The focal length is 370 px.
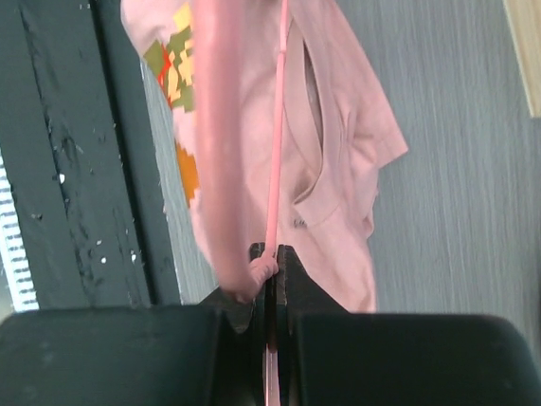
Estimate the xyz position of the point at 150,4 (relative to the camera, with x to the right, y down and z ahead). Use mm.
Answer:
(-96, -158, 297)

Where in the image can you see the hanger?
[279,113]

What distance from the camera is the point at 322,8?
0.345 m

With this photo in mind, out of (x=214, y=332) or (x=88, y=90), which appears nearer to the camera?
(x=214, y=332)

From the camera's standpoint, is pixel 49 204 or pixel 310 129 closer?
pixel 310 129

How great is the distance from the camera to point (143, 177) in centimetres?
36.6

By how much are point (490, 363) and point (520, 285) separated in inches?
17.97

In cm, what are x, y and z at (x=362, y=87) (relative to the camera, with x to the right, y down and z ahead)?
(9.0, -11.2, 36.0)

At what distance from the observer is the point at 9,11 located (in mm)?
333

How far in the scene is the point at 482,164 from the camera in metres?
0.382

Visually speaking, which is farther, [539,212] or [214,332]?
[539,212]

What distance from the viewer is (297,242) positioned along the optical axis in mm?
315

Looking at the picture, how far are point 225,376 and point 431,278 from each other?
0.391 meters

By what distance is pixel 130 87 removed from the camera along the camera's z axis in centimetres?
35.7

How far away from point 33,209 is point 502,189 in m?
0.472

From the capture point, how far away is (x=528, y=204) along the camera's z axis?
1.281 feet

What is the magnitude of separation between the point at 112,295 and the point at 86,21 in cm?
25.8

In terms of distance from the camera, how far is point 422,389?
0.030 m
